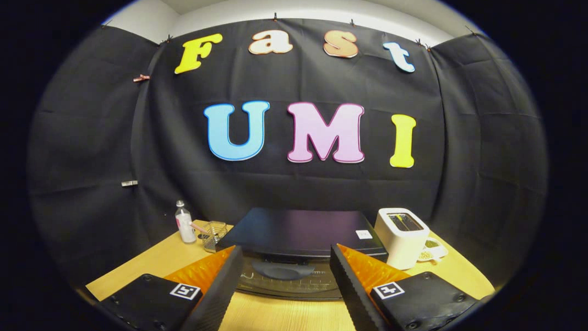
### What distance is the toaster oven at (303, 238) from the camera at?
Somewhere near 31.9 centimetres.

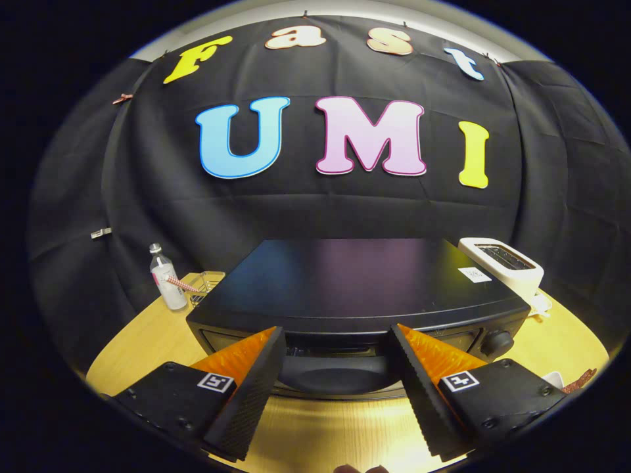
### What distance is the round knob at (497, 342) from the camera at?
Somewhere near 12.0 centimetres.

